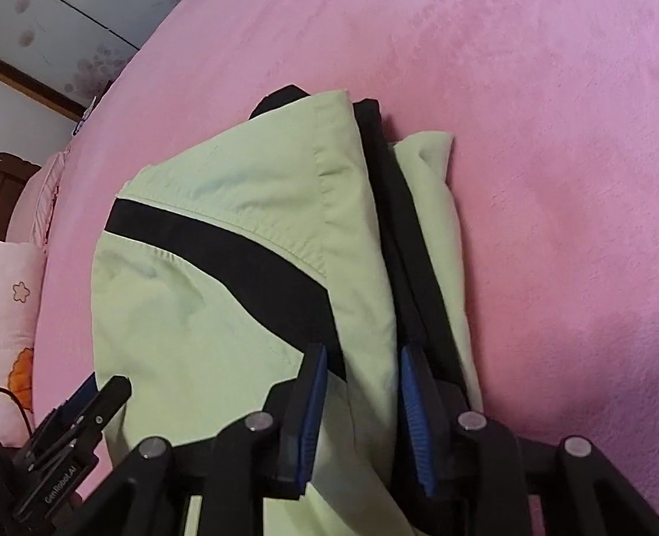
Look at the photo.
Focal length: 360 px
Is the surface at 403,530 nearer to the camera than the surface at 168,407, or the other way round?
Closer: the surface at 403,530

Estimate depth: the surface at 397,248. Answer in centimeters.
About 13.4 cm.

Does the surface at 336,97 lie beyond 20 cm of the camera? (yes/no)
No.

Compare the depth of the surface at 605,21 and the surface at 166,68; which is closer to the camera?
The surface at 605,21 is nearer the lens.

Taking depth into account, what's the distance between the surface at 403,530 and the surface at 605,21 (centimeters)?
About 25.4 cm, straight-line.

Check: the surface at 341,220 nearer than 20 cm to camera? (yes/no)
Yes.

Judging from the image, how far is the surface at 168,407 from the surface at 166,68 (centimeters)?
Roughly 65.7 cm.

